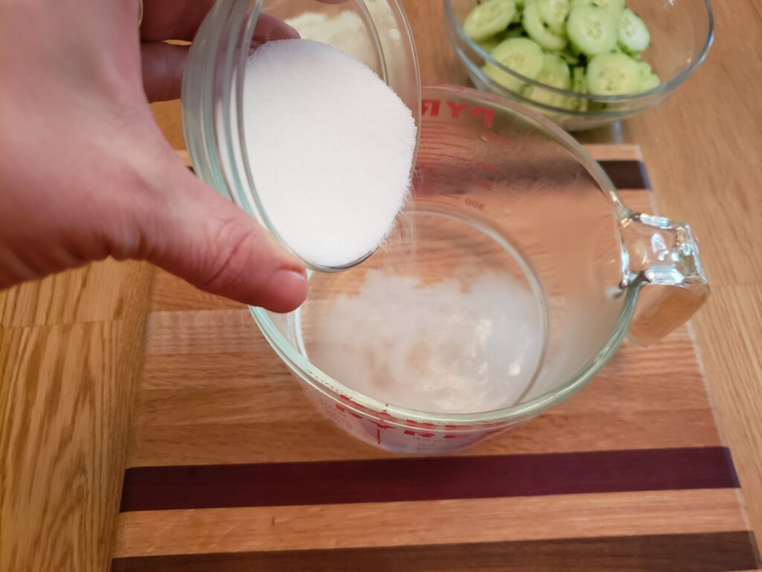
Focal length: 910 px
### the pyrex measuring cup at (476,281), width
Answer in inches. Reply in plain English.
The breadth of the pyrex measuring cup at (476,281) is about 8.7 inches.

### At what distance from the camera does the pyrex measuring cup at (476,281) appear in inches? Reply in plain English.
The distance between the lens and the pyrex measuring cup at (476,281) is 19.0 inches.

